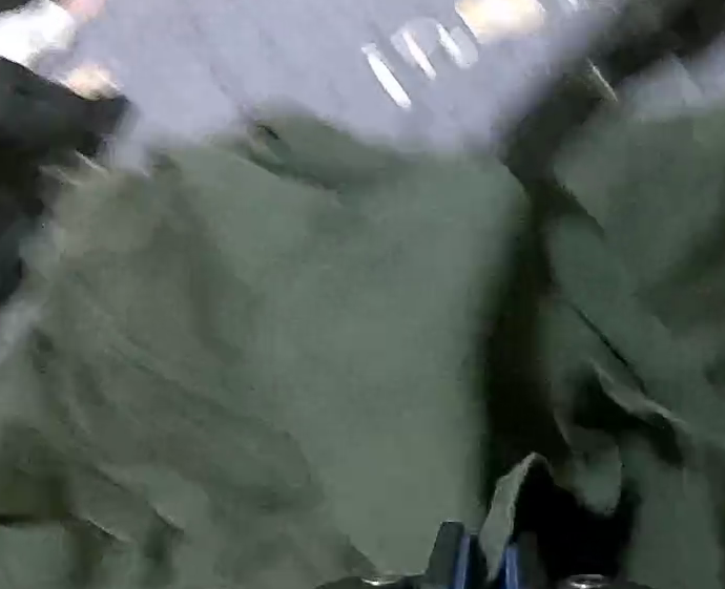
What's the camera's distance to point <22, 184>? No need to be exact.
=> 577 mm
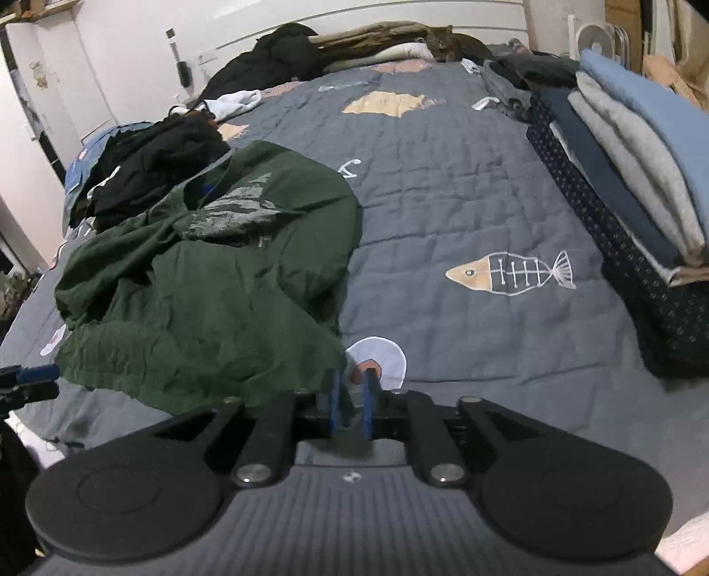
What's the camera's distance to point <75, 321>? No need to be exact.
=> 404 mm
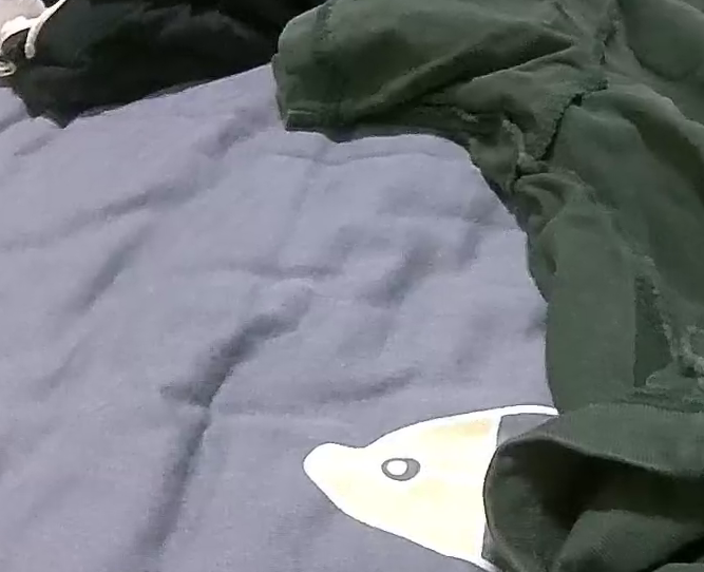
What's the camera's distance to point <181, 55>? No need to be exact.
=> 353 mm
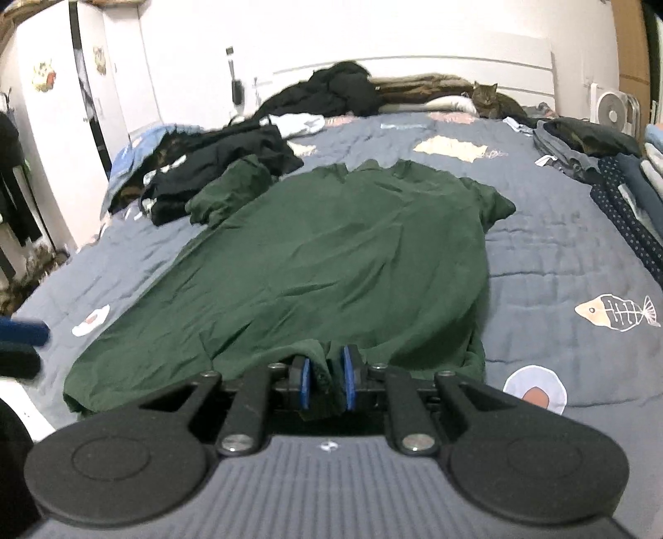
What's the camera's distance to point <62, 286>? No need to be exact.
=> 483 mm
